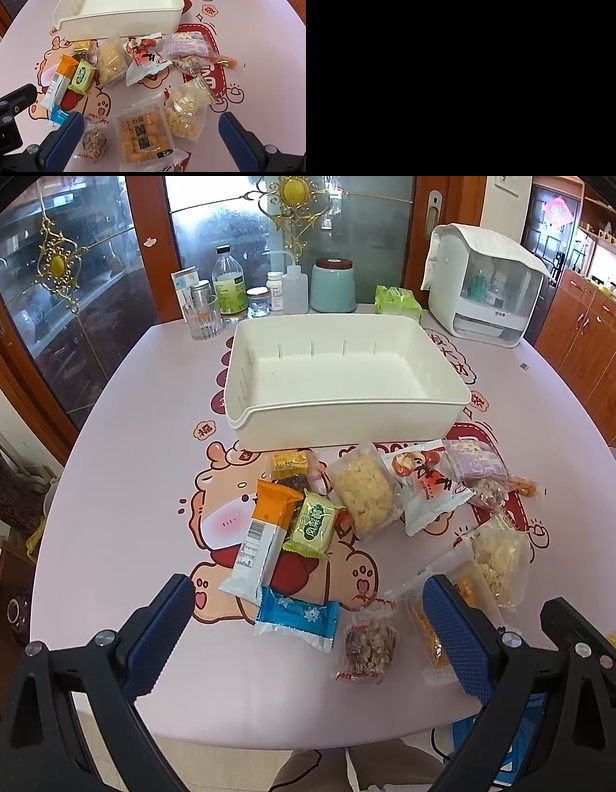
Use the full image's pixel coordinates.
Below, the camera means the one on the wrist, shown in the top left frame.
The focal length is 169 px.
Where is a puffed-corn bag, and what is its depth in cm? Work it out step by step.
Location: (184, 115)
Opposite edges: (178, 136), (192, 87)
Span in the image = sqrt((192 - 178)**2 + (136 - 87)**2) = 51 px
Real span ~ 8.3 cm
Depth = focal length * real span / span in the image = 169 * 8.3 / 51 = 27.5 cm
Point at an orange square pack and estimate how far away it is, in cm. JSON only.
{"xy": [144, 133], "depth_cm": 24.3}
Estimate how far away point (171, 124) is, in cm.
26.0
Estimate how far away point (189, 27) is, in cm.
42.1
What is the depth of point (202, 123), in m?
0.257
